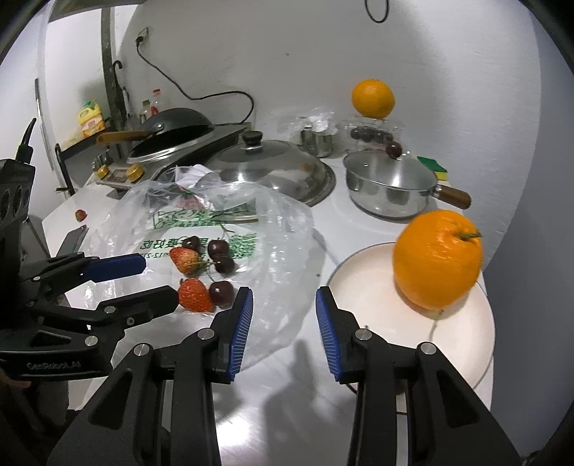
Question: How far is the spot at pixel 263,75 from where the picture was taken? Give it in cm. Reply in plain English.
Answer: In this image, the depth of the spot at pixel 263,75 is roughly 55.0 centimeters.

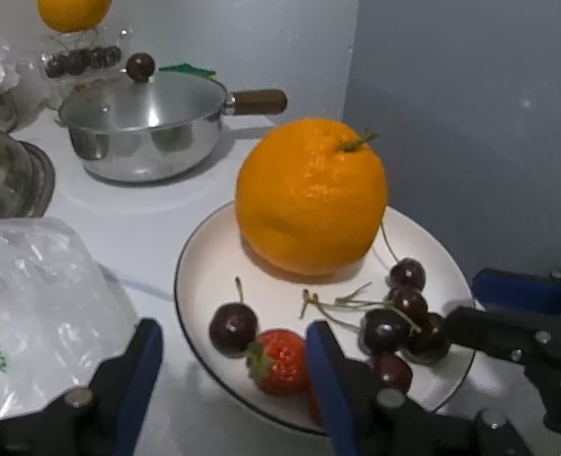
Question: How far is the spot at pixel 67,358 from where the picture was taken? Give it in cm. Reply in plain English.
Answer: In this image, the depth of the spot at pixel 67,358 is roughly 12.5 centimeters.

